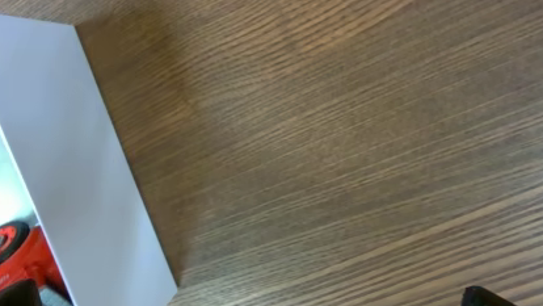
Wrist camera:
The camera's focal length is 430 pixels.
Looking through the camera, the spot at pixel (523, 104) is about 23.3 cm away.
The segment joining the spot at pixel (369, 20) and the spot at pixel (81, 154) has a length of 17.9 cm.
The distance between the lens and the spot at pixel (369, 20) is 23.8 cm.
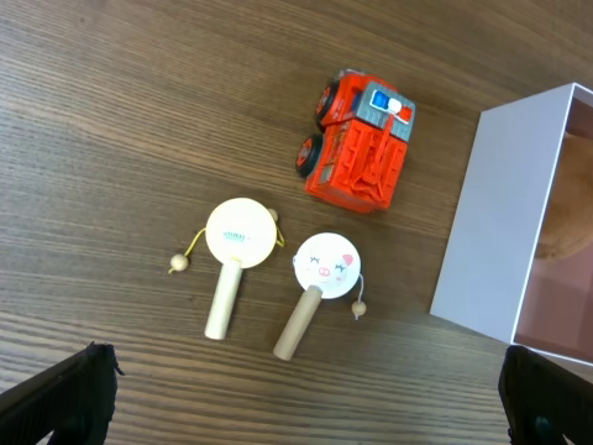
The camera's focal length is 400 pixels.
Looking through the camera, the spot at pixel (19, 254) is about 26.1 cm away.
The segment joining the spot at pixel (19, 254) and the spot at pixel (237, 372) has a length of 16.8 cm.
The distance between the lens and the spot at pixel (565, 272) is 39.5 cm.
